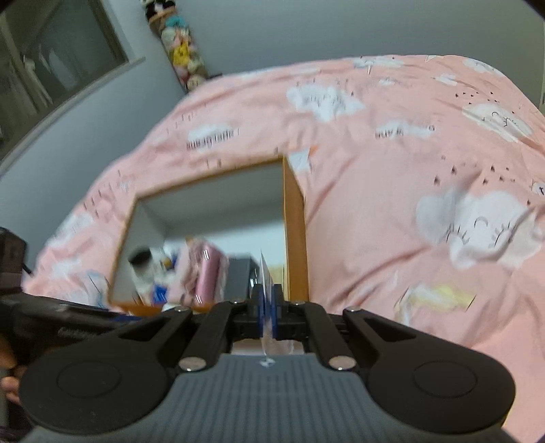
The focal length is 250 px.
**Is it more than 40 cm from the camera to pixel <447, 239>? Write 1 for yes and 0 for no.**
0

**What's the distance to pixel <306, 233> from the camera position? Give it in centimetres. A rough figure will do. Just the number.**
41

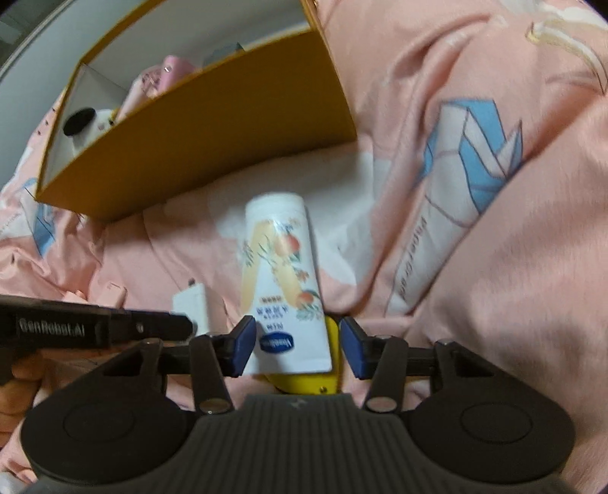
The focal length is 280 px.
**Is it more than 10 cm from the camera to pixel <131, 293>? Write 1 for yes and 0 for no.**
1

**What's the distance to pixel <116, 323> from the camera position? Give it in centimetres. A rough figure will do. Just the number.**
12

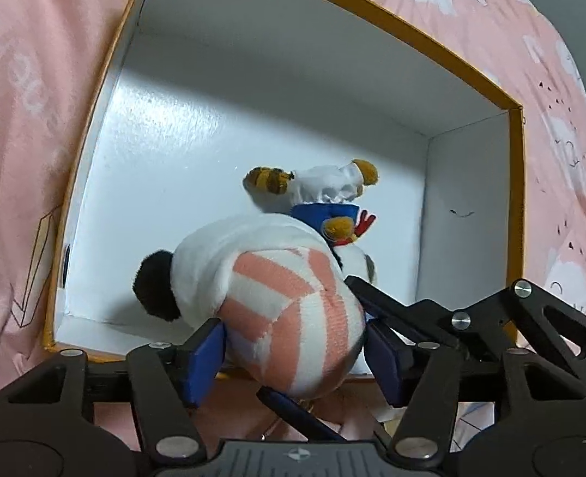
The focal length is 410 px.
**Is it more than 59 cm from the camera to pixel <419, 42>? Write 1 for yes and 0 for no.**
0

**What's the distance to pixel <541, 10> from the camera position? Give it in centimetres. A rough figure will do. Just the number.**
161

